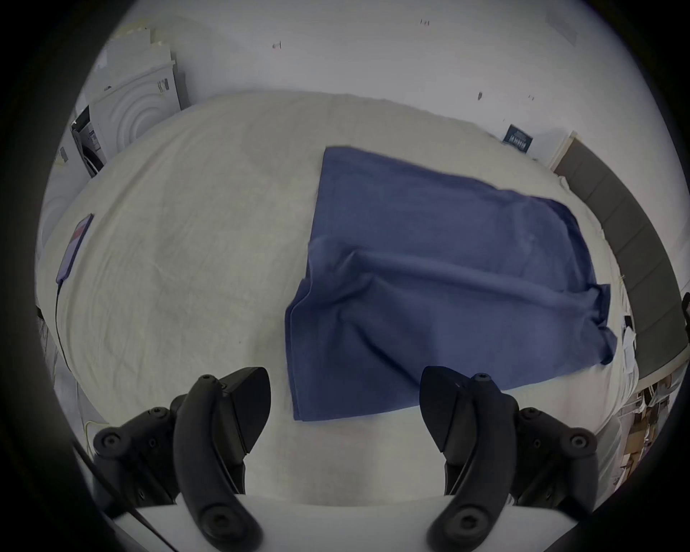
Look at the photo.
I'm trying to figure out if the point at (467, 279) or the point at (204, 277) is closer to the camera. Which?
point at (204, 277)
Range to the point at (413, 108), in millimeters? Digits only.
624
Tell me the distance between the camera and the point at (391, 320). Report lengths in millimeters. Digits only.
162
